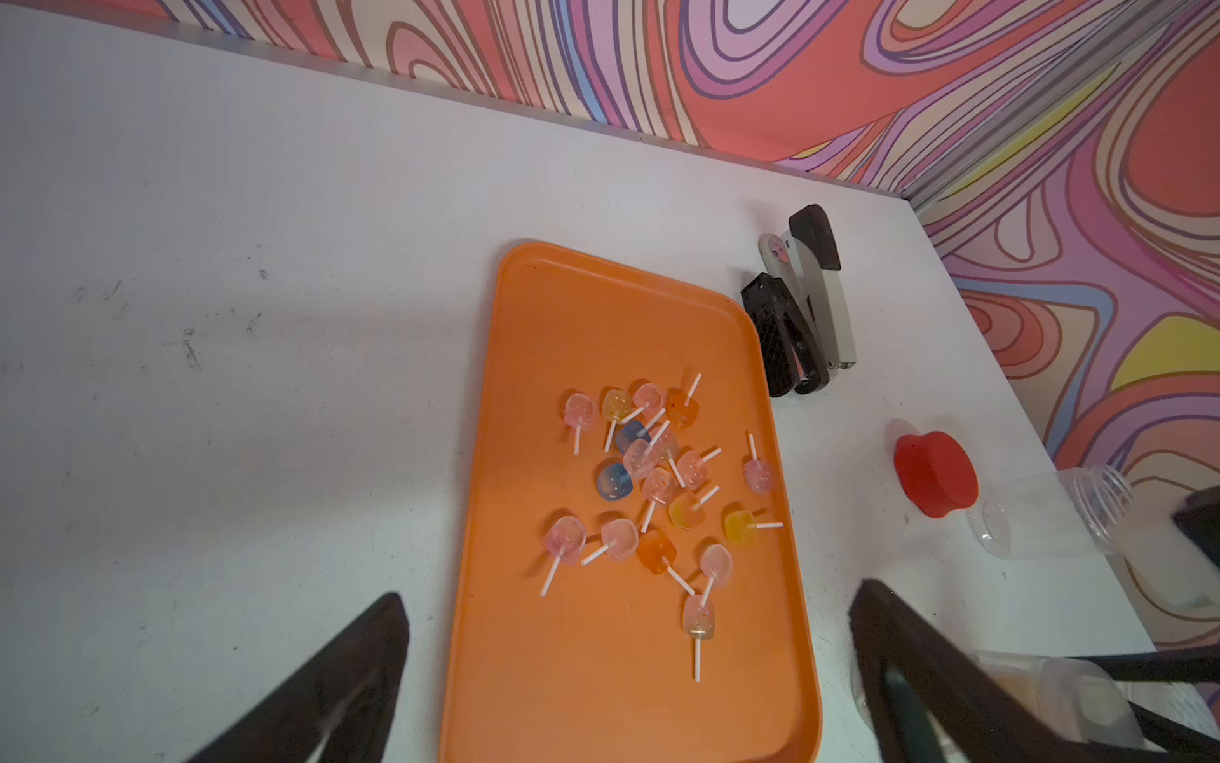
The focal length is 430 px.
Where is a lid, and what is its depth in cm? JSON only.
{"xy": [938, 478], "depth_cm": 37.7}
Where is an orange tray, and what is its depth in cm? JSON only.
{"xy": [569, 669], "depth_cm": 22.6}
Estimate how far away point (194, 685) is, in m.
0.17
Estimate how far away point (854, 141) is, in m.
0.57
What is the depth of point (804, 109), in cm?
50.7
